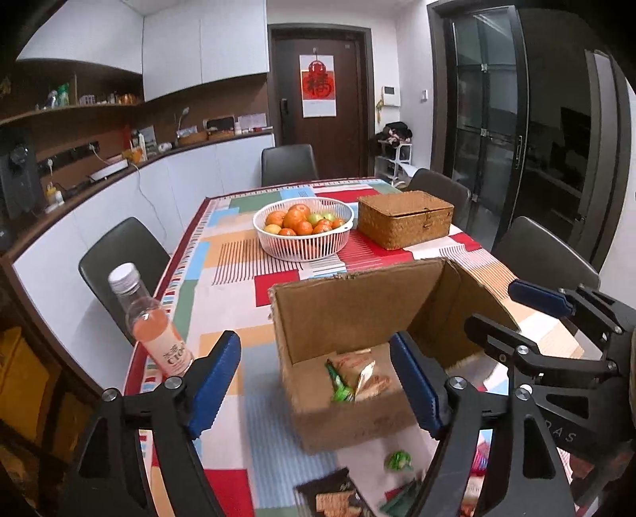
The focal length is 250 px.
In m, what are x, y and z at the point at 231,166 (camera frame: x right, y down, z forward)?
(-0.666, -0.828, 1.730)

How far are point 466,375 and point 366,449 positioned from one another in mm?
153

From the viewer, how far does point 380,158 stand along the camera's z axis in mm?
2139

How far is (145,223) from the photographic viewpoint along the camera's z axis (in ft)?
4.016

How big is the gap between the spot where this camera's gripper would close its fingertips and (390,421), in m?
0.153

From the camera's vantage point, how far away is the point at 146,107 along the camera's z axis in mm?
1401

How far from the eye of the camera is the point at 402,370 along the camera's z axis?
0.320ft

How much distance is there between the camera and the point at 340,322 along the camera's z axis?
1.015 ft

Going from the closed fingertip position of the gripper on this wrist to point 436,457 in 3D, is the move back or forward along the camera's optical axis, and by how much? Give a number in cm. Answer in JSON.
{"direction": "back", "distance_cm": 8.3}

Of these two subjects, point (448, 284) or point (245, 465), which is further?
point (448, 284)

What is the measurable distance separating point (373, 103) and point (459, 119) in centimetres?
87.7

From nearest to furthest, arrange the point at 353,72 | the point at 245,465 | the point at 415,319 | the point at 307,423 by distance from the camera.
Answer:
the point at 307,423, the point at 245,465, the point at 415,319, the point at 353,72

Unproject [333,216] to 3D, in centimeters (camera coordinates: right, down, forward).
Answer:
(5.2, -15.4, 67.8)

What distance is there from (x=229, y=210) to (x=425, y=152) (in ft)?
5.762

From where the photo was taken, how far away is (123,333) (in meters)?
0.557

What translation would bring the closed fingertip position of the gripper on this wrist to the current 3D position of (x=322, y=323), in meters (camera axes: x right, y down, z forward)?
(0.009, 0.032, 0.173)

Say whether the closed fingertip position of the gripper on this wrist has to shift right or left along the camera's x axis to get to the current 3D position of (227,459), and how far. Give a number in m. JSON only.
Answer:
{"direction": "left", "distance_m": 0.109}

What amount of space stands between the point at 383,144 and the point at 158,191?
1.986 meters

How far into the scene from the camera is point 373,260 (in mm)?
555

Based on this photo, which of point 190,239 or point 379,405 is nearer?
point 379,405

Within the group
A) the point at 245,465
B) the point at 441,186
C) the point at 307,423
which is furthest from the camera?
the point at 441,186

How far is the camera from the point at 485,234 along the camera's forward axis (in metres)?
1.480

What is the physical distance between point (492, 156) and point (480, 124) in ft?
0.845

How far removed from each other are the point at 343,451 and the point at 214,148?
1985 millimetres

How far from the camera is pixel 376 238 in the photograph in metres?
0.622

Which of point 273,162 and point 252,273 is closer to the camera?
point 252,273

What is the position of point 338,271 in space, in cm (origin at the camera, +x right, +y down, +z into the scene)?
(5.0, 0.1, 52.7)
